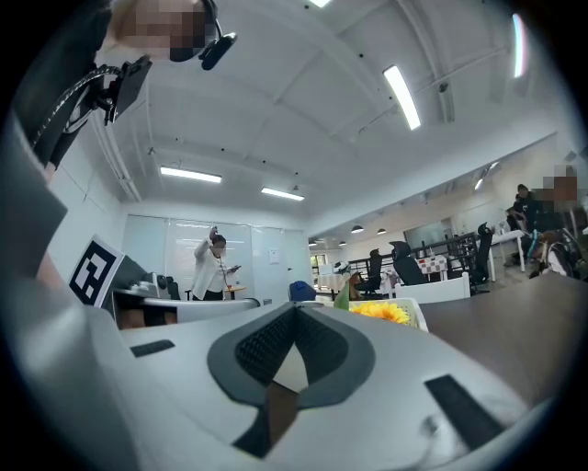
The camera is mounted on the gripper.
(1) Distance of the sunflower located at (381, 314) from camera < 0.1 m?
Solution: nope
(2) Can you tell if the point at (340, 267) is closer to the camera than the point at (231, 194)?
Solution: yep
(3) Let me know the depth of the point at (341, 280).
Solution: 2.80 m
(4) Compute the depth of the point at (394, 166) in camera coordinates.
Solution: 2.88 m
(5) Let me know the depth of the point at (221, 151).
Solution: 2.80 m
(6) How far does the camera sit from the point at (201, 205)?
Solution: 3.36 m
(7) How far is the point at (356, 146) from me, looking through this camera?
Solution: 3.00 m
(8) The point at (201, 205) and the sunflower located at (381, 314): distance?
Solution: 4.29 m
